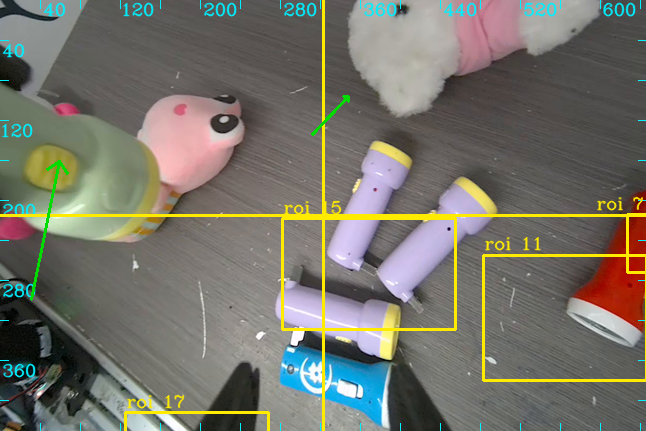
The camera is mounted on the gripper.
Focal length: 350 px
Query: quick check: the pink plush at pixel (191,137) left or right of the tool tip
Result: Left, I think.
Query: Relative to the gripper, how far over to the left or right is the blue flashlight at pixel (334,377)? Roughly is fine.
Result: That's 3mm to the right.
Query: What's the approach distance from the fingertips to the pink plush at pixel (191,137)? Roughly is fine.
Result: That'd be 275mm.
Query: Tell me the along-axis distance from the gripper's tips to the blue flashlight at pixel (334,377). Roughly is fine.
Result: 143mm or so.
